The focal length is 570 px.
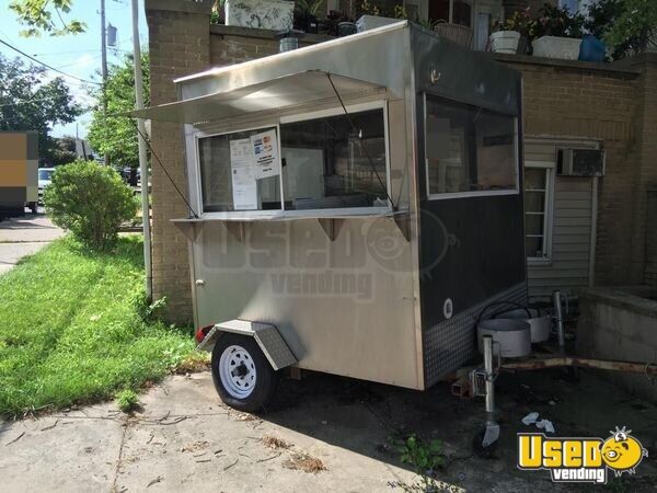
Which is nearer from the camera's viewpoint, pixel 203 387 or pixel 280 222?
pixel 280 222

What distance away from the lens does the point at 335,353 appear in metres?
3.86

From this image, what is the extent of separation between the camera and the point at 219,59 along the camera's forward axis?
5.90 m

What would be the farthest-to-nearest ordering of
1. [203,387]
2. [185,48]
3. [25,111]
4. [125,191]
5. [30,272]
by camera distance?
[25,111]
[125,191]
[30,272]
[185,48]
[203,387]

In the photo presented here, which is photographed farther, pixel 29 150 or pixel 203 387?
pixel 29 150

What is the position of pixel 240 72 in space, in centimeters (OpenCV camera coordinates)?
(-65, -128, 416)

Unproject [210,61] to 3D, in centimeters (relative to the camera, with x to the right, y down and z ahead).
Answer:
(-122, -192, 587)

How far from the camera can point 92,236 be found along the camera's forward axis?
10.4m

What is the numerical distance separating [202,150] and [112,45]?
2383 cm

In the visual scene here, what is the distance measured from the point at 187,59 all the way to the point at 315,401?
3649 mm

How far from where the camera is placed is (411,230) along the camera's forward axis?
11.2ft

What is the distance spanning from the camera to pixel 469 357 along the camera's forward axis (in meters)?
3.95

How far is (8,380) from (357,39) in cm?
379

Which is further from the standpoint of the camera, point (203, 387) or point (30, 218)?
point (30, 218)

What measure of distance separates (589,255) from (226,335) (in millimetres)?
5092

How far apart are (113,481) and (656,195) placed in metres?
6.91

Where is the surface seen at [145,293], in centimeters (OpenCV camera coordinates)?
(-207, 53, 638)

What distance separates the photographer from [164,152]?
231 inches

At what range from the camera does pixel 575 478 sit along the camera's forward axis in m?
3.31

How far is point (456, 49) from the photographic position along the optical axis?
12.4 feet

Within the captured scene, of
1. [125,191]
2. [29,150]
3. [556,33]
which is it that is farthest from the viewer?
[29,150]

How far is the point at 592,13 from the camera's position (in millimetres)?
7570

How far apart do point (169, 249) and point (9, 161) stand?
16.6 m
